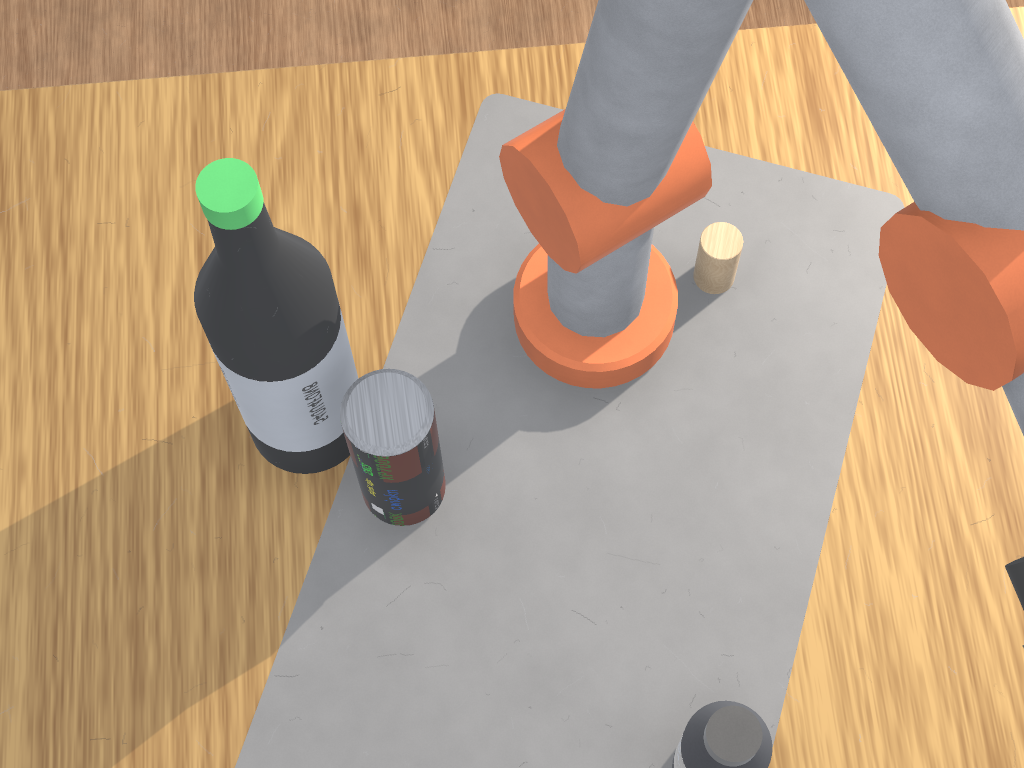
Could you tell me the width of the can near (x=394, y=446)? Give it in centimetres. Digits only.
5.1
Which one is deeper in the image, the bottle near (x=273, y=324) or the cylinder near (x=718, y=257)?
cylinder
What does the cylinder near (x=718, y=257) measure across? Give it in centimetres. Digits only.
2.7
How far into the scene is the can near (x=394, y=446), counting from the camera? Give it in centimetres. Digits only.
90.4
